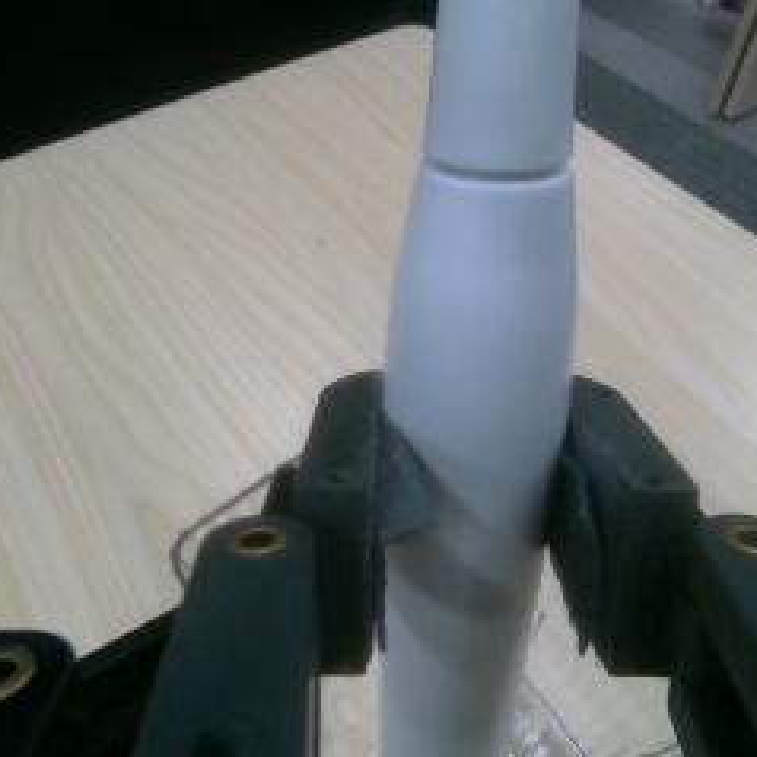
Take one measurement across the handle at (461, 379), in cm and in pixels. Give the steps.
Physical size ≈ 2.3 cm
Edges: (386, 375), (570, 387)
Apparent size = √((570 − 386)² + (387 − 375)²) = 184 px
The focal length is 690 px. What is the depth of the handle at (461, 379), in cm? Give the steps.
Depth = focal length × physical size ÷ apparent size = 690 × 2.3 ÷ 184 = 8.6 cm
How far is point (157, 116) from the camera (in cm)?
46.4
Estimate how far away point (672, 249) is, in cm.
38.9
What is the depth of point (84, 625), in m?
0.261
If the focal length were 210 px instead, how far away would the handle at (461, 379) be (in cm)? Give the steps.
Depth = focal length × physical size ÷ apparent size = 210 × 2.3 ÷ 184 = 2.6 cm
